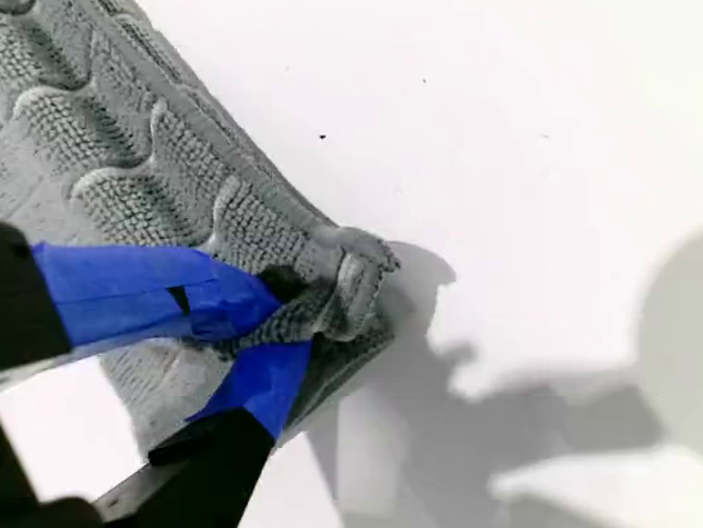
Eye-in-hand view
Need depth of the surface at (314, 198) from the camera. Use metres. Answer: Estimated at 0.154 m.
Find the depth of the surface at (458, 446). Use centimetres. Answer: Maybe 14.5 cm.
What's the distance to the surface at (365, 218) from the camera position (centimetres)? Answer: Its depth is about 14.9 cm.
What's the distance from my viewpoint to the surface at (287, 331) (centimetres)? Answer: About 13.4 cm.
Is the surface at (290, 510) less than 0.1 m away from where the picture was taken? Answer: no
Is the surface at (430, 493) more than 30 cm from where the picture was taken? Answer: no
